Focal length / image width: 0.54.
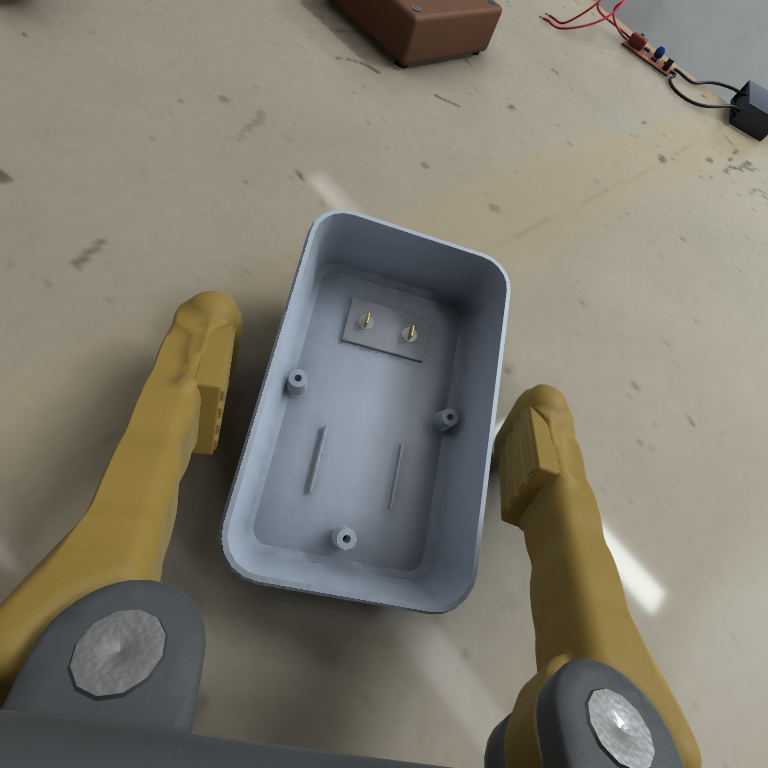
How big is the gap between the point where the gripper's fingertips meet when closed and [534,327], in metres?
0.090

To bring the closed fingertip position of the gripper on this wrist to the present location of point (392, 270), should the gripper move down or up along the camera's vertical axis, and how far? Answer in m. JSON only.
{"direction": "up", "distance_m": 0.036}

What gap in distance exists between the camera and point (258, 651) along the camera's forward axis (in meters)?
0.109

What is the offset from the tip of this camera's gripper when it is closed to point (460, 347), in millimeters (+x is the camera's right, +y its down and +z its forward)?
(28, -11, 11)

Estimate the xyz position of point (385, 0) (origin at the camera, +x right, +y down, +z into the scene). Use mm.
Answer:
(1, -219, 245)

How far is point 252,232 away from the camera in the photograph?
17.1 cm

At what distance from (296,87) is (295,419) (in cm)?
19.3

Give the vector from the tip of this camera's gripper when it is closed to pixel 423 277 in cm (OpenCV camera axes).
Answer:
(1.5, -3.4, 0.7)

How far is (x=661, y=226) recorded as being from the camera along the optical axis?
25.8cm

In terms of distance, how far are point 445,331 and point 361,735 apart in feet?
0.382

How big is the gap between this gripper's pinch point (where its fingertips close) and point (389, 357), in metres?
0.010

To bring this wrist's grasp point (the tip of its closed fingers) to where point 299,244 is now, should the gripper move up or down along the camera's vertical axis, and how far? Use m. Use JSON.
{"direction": "up", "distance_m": 0.056}

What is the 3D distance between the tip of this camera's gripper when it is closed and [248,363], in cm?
4.5

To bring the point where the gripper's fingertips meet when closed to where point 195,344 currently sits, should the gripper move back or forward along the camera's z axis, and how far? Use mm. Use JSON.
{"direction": "back", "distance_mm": 33}

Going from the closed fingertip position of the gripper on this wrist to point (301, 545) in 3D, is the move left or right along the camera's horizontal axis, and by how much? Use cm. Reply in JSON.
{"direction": "left", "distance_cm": 2.2}

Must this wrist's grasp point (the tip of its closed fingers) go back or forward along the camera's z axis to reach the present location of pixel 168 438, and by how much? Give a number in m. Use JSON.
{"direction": "back", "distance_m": 0.056}

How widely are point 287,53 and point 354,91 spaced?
42 millimetres

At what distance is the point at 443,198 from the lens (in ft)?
0.703

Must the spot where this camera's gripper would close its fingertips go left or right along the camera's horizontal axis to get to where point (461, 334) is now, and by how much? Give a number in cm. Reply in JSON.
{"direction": "right", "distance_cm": 2.8}

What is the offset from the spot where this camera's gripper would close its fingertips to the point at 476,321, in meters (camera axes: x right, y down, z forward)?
(0.032, -0.020, 0.006)
